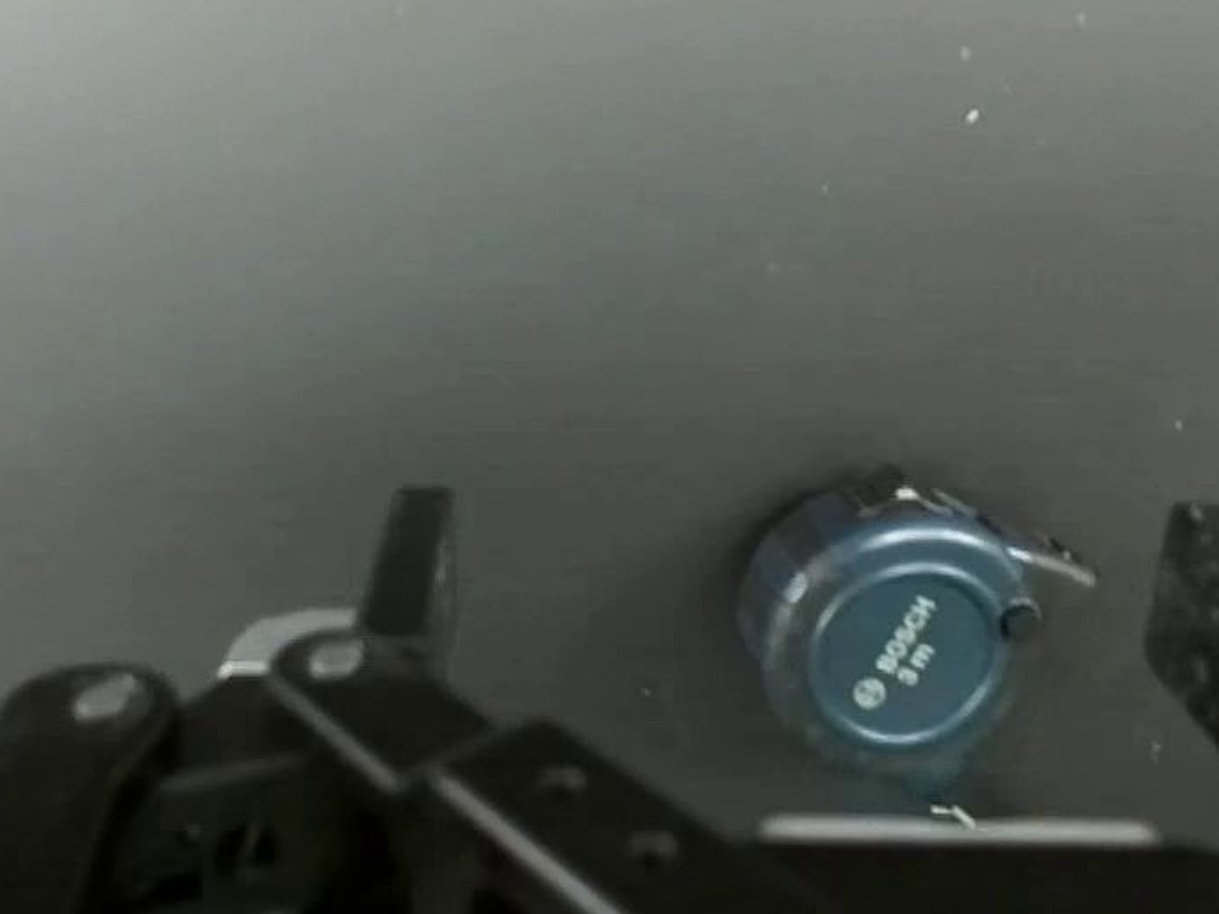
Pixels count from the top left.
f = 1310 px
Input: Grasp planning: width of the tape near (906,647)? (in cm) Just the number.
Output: 6.1
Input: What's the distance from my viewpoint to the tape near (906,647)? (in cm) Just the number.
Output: 26.9
